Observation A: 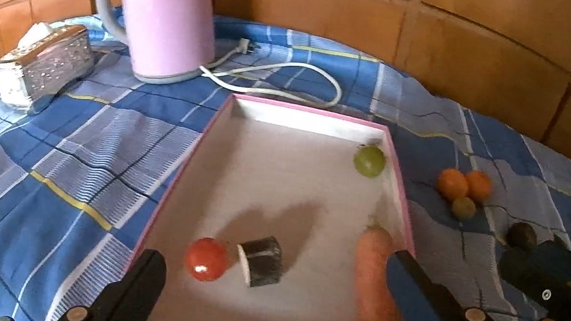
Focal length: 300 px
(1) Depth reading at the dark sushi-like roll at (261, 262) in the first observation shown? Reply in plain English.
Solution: Looks like 7.2 inches.
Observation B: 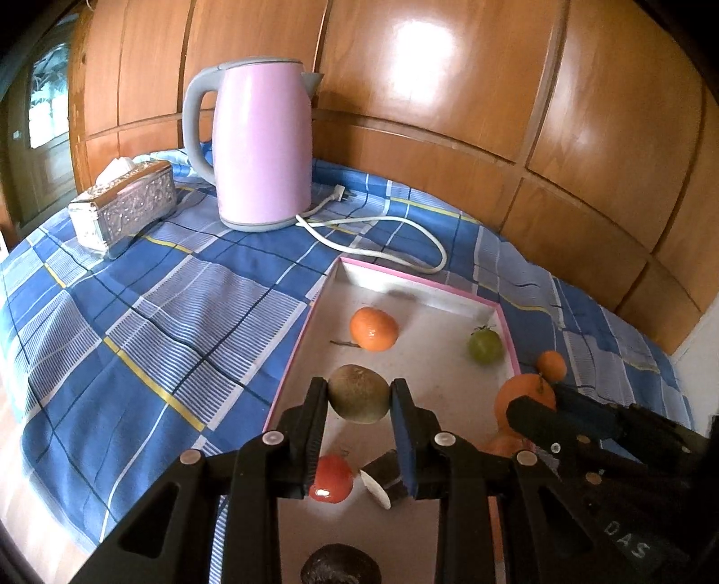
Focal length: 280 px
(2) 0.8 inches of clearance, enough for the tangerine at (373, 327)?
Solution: no
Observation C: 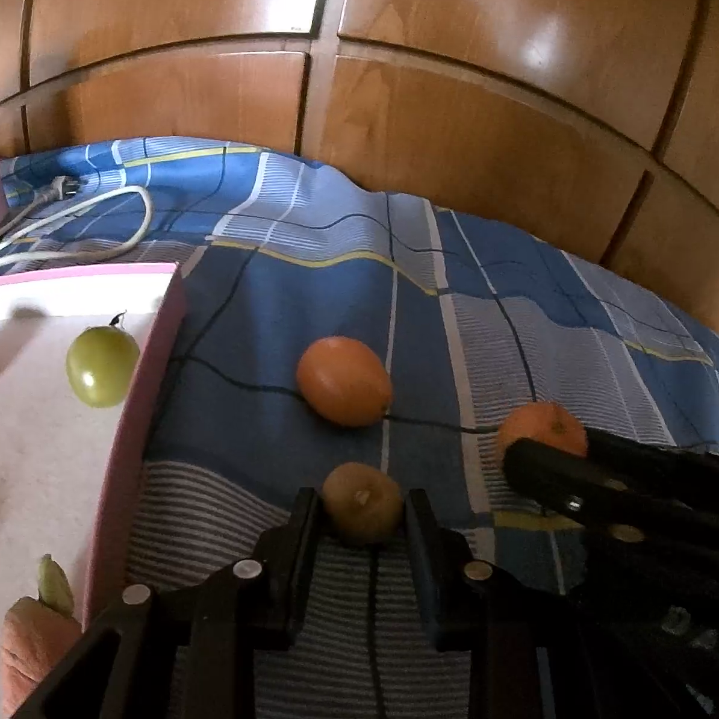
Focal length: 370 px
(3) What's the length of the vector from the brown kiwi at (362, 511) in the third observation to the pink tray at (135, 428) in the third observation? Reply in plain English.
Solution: That's roughly 3.2 inches.
